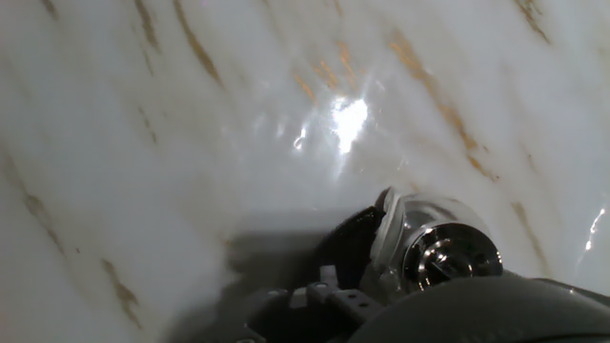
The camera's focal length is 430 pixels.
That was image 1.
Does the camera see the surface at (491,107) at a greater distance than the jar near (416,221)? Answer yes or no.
Yes.

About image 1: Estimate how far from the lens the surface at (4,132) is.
30.6 centimeters.

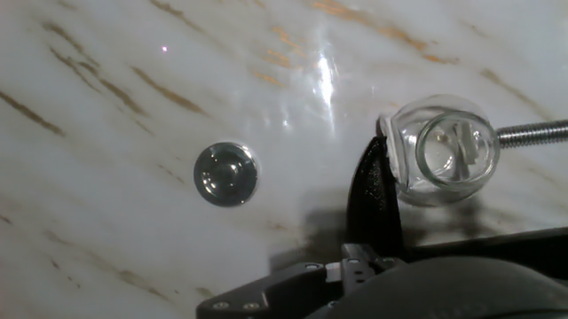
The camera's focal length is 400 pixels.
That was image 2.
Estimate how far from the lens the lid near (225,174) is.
34.1 centimeters.

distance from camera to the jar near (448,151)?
32.9 centimeters.

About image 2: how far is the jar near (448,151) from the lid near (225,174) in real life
18.5 centimeters.

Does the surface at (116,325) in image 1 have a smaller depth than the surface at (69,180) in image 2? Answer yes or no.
Yes.

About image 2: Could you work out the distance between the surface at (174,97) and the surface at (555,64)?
31.1 centimeters.

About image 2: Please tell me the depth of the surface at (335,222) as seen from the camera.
33.8 centimeters.

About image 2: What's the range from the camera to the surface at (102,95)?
34.8 centimeters.

